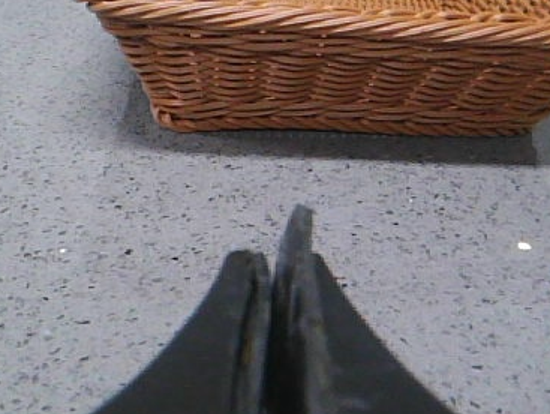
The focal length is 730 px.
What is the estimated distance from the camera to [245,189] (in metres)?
0.284

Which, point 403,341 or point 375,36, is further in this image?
point 375,36

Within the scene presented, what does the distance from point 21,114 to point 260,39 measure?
4.79 inches

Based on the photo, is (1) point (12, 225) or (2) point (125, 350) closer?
(2) point (125, 350)

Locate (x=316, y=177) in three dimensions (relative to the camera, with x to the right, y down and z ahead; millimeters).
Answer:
(17, -12, 295)

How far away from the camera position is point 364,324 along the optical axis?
94mm

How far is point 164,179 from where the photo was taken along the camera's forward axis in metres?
0.286

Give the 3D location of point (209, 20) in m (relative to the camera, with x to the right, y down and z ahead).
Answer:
(-0.024, -0.067, 0.260)

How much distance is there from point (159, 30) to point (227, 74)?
3.4cm

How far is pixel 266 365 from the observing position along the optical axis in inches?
3.94

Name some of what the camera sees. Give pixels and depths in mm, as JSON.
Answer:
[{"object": "brown basket", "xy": [355, 66], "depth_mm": 285}]

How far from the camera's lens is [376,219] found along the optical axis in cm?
27.2

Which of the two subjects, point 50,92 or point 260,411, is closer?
point 260,411

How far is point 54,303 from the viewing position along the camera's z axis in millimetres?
223

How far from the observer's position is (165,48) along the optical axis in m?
0.278

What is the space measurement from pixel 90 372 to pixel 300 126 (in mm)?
156

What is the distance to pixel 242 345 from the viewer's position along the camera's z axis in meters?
0.089

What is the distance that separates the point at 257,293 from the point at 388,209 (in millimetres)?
176
